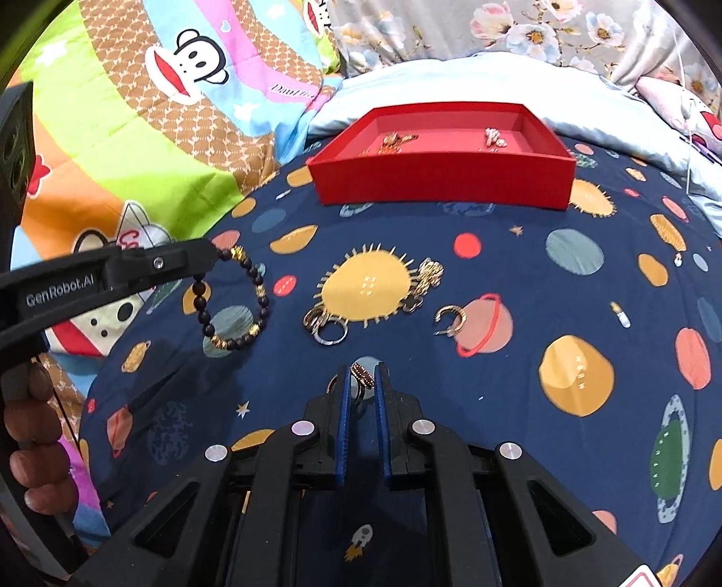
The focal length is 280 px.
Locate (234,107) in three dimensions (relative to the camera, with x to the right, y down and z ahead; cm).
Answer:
(-25.6, -38.1, 44.0)

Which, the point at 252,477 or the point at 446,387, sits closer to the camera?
the point at 252,477

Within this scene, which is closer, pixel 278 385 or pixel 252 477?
pixel 252 477

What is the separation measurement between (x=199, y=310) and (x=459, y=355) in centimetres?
14.5

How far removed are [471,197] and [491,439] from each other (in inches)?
7.55

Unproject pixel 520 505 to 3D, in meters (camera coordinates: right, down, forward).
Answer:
(0.038, 0.049, 0.044)

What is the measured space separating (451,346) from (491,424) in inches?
1.93

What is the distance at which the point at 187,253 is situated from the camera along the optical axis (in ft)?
0.381

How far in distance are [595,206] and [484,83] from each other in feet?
1.717

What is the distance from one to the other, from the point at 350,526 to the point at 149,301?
1.006 feet

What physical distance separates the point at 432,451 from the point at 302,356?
0.379ft

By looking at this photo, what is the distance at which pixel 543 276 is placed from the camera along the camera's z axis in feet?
0.525

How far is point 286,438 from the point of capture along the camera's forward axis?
7.1cm

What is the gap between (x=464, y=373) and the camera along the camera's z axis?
0.446ft

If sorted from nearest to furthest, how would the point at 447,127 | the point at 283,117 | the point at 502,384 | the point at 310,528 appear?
the point at 310,528 < the point at 502,384 < the point at 447,127 < the point at 283,117

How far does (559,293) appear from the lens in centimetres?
14.9

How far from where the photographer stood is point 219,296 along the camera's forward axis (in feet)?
0.745

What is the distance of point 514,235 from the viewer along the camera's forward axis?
189mm

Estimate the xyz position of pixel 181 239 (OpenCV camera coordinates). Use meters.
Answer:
(-0.238, -0.074, 0.316)

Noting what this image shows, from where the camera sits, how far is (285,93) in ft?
1.683

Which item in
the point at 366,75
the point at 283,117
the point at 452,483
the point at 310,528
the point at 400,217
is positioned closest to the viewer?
the point at 452,483

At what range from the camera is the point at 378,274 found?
0.650 feet

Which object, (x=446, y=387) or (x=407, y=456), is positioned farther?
(x=446, y=387)
